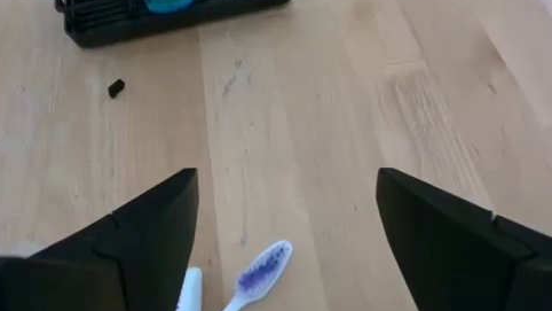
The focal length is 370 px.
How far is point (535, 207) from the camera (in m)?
0.19
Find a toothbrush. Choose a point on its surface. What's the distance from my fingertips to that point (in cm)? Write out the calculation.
Where the fingertips would meet: at (286, 180), depth ~ 10.9 cm
Toothbrush: at (258, 278), depth ~ 16.2 cm
Ahead = object depth - fingertip depth = 16.2 - 10.9 = 5.3 cm
Right of the fingertips ~ -0.7 cm
Down from the fingertips ~ 5.2 cm
Distance = sqrt(ahead**2 + right**2 + down**2) = sqrt(5.3**2 + (-0.7)**2 + 5.2**2) = 7.5 cm
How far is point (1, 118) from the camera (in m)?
0.23
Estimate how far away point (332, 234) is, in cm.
18.4
